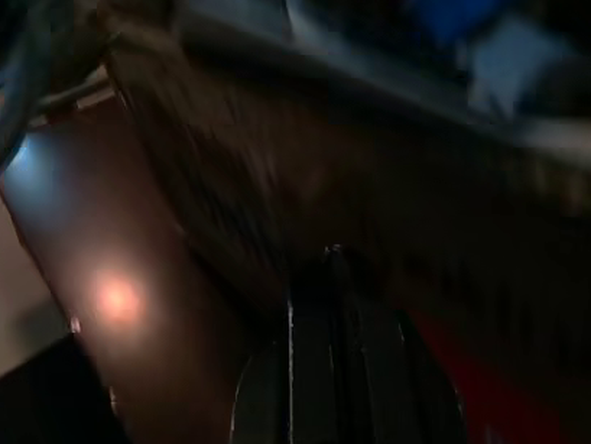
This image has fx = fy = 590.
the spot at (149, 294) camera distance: 384 mm
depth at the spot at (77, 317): 377 mm
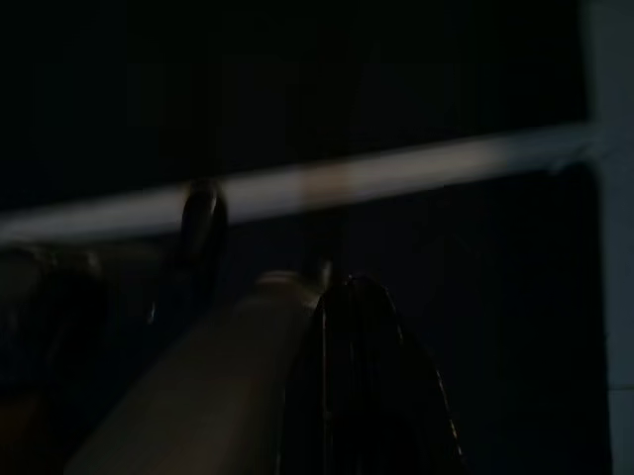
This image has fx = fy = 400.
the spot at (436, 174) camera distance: 645 mm
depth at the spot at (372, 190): 651 mm
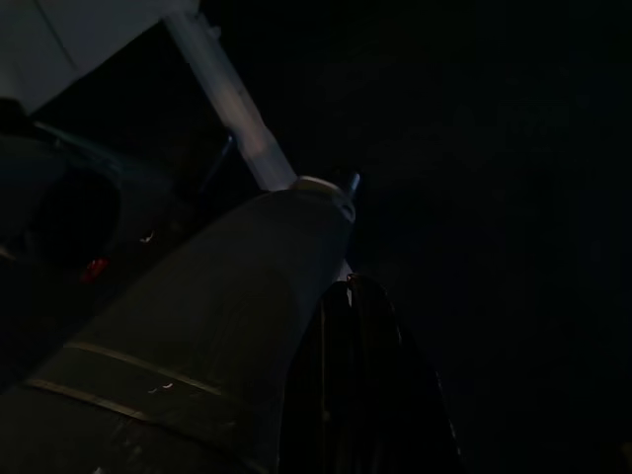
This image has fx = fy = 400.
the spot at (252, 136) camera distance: 641 mm
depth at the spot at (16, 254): 304 mm
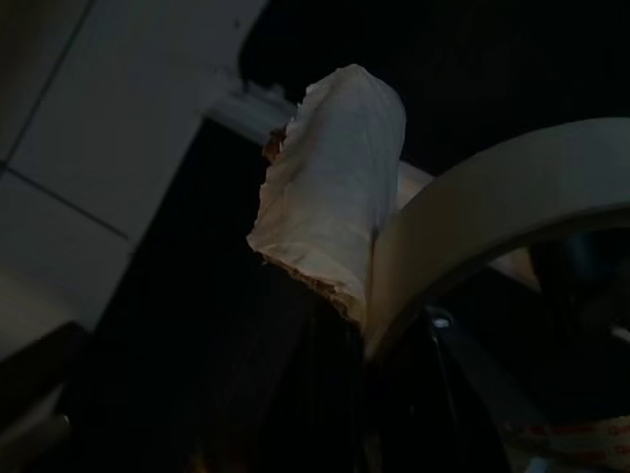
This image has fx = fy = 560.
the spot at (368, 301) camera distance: 85 mm
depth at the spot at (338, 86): 121 mm
